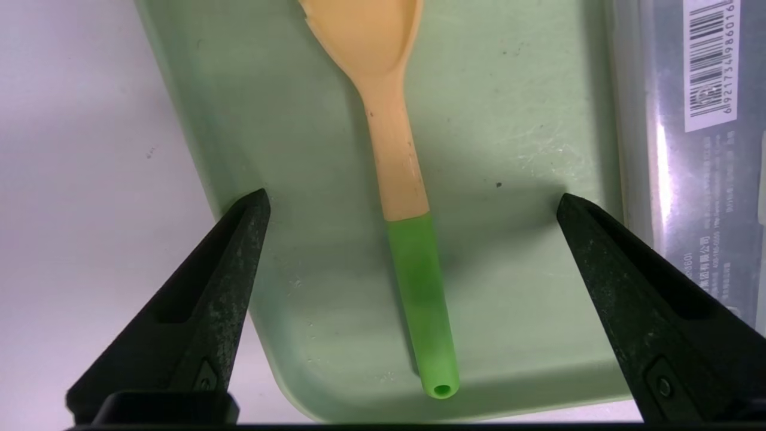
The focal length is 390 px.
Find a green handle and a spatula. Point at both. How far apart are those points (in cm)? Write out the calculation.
Green handle: pixel (410, 232), depth ≈ 11.7 cm
Spatula: pixel (365, 29), depth ≈ 10.1 cm
Offset across the image ≈ 5.5 cm
Depth offset = 11.7 − 10.1 = 1.6 cm
Straight-line distance = √(offset across the image² + depth offset²) = √(5.5² + 1.6²) = 5.7 cm
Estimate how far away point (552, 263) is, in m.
0.14
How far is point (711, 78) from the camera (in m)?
0.10
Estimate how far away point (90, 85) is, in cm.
11.7
